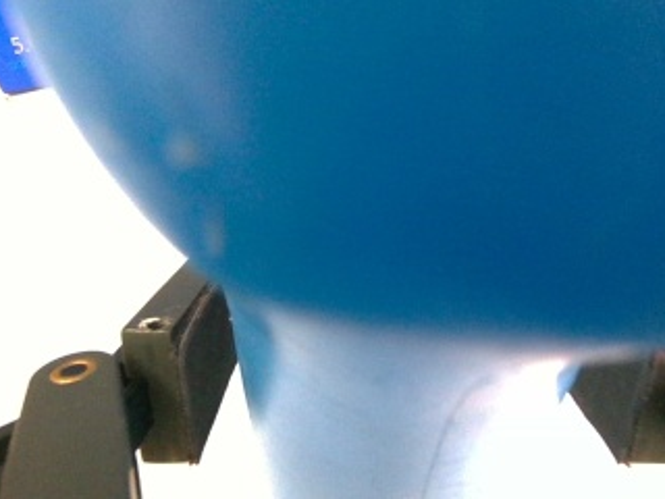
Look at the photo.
Checking: how far is the point at 11,221 from my camera right now (cm)? 22.7
Checking: how far is the point at 119,242 from my camera right now (cm)? 21.4
Checking: how far is the point at 67,302 from my camera right now (cm)? 19.1
Checking: how far is the point at 82,271 from my camera right now (cm)? 20.3
Checking: how far is the point at 574,470 from my camera right now (cm)? 13.6
Checking: how far is the point at 117,329 from my camera right now (cm)? 18.1
Are the camera and the point at 104,298 separated by more than 8 cm? (yes/no) yes
need distance the point at 119,242 to the point at 67,302
Answer in cm. 3.6
